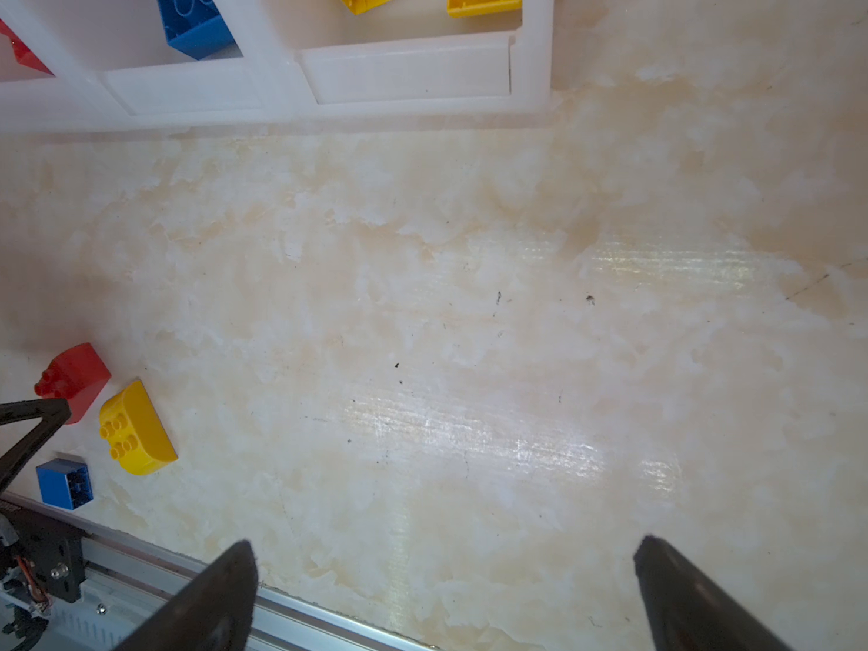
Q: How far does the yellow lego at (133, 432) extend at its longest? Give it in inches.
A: 2.3
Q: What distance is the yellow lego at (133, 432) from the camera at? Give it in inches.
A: 11.3
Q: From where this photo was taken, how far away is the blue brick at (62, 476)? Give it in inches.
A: 12.7
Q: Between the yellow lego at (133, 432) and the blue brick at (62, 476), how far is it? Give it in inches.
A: 4.1
